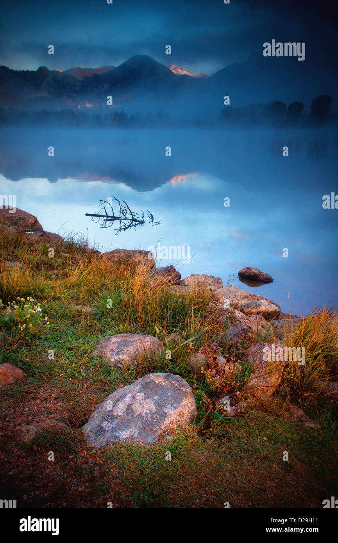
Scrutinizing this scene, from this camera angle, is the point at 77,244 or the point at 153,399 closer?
the point at 153,399

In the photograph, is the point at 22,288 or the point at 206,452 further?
the point at 22,288

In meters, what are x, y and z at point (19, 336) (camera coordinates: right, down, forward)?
(-1.88, 0.82, 4.01)

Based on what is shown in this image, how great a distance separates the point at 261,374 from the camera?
11.7 feet

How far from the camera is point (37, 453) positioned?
8.30 ft

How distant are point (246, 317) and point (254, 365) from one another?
1.16 m

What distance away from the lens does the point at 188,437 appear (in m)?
2.82

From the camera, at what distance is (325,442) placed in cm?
296

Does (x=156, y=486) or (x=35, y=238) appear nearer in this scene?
(x=156, y=486)

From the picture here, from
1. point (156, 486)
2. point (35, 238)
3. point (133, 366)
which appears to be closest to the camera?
point (156, 486)

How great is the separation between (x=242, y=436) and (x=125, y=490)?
1.19 metres

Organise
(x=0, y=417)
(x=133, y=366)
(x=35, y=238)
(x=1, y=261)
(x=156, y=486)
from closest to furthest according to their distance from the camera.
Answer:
(x=156, y=486), (x=0, y=417), (x=133, y=366), (x=1, y=261), (x=35, y=238)

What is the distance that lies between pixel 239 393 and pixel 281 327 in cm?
209

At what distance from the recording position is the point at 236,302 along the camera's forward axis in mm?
5047

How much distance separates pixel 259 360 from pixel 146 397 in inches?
53.7

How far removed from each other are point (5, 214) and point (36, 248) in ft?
11.4

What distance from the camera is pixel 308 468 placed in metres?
2.67

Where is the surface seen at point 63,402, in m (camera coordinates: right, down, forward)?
(-1.06, 1.32, 3.21)

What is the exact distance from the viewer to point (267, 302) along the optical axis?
6.46 metres

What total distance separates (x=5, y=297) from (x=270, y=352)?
3.93 metres

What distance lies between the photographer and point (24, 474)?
7.70 feet

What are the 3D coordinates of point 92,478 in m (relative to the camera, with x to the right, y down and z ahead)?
(-0.57, 1.54, 2.37)

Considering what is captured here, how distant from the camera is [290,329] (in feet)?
14.4
